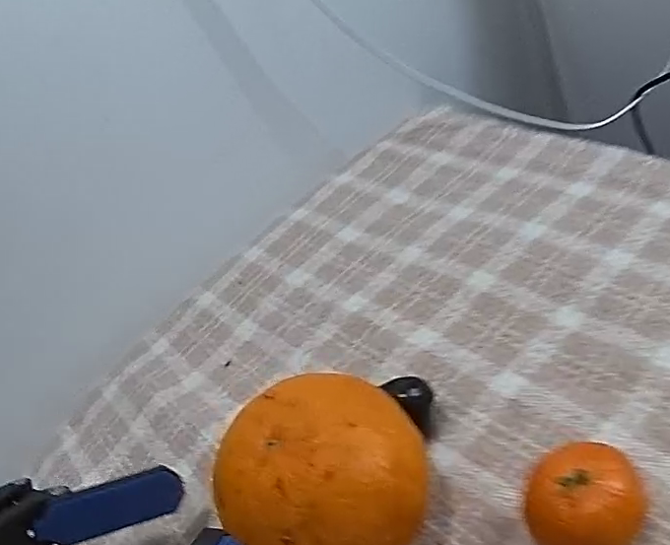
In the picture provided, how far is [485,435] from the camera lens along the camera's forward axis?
8.19 inches

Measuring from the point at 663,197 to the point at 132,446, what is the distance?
291mm

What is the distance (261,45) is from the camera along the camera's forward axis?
0.36 meters

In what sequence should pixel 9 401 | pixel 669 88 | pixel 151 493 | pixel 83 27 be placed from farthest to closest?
1. pixel 669 88
2. pixel 9 401
3. pixel 83 27
4. pixel 151 493

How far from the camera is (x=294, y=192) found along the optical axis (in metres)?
0.41

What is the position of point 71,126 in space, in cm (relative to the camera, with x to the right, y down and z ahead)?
(-15.0, -8.5, 31.3)

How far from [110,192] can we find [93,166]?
0.02m

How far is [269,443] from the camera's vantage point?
177mm

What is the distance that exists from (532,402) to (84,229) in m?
0.26

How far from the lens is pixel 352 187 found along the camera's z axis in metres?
0.38

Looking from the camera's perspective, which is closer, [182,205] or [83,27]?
[83,27]

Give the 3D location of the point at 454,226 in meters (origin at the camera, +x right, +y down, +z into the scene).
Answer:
(0.061, -0.024, 0.309)

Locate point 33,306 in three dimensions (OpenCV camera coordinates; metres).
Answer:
(-0.178, 0.013, 0.325)

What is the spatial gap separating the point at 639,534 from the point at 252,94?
1.061 feet

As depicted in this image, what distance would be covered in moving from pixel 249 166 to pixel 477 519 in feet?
0.88

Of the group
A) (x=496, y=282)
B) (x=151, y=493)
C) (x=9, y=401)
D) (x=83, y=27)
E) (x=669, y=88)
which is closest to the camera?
(x=151, y=493)

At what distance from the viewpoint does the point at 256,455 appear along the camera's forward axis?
0.18m

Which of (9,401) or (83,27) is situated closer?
(83,27)

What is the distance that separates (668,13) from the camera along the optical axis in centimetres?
37.4

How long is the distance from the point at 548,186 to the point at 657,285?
98 millimetres

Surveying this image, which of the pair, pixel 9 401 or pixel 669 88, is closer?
pixel 9 401

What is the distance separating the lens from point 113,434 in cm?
30.8

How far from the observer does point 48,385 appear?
339 mm
